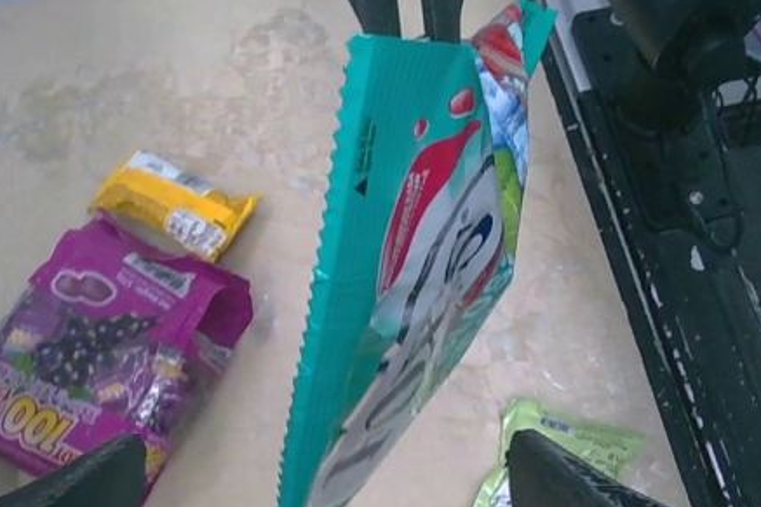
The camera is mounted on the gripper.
Relative to my fingertips, how far to the side is the green packet located at <606, 446>? Answer in metres. Use signs: + is right. +0.161
Advance the TCP 0.18 meters along its approach direction: would it remain short of the yellow snack packet located at <154, 194>? Yes.
Determine if the end effector, advanced 0.09 meters along its pointing direction, would still be short of the purple packet located at <115, 342>. Yes.
Going 0.3 meters along the direction the fingers point: short of the green packet located at <606, 446> still? No.
The purple packet located at <115, 342>, relative to the gripper: left side or right side? left
